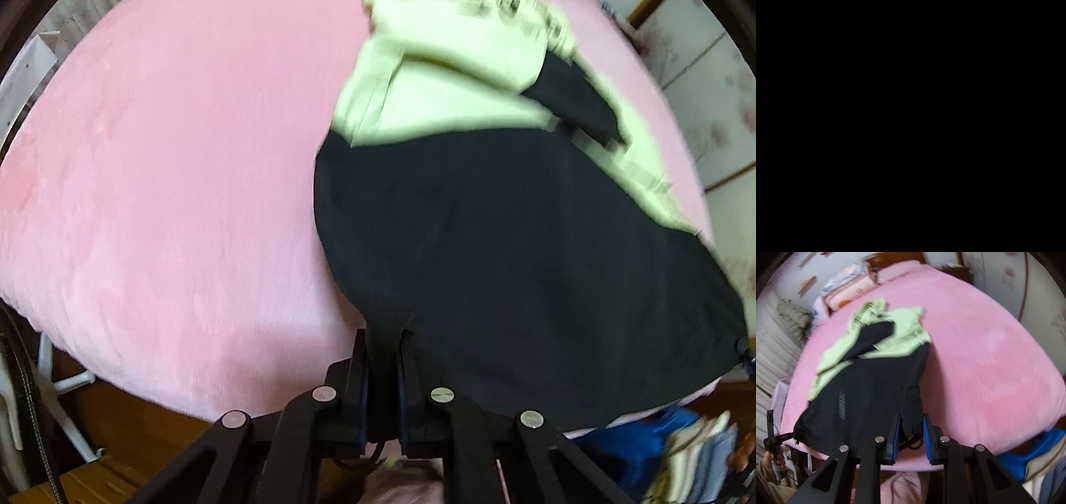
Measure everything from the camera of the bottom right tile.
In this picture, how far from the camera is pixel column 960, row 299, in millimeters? ~390 millimeters
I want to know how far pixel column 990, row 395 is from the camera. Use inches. ~7.7 inches
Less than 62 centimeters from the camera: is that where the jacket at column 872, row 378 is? Yes
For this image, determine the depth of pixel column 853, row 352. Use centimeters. ~39.1 centimeters
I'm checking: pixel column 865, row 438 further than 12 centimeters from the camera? Yes
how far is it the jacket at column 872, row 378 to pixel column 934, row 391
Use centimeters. ~16.2 centimeters
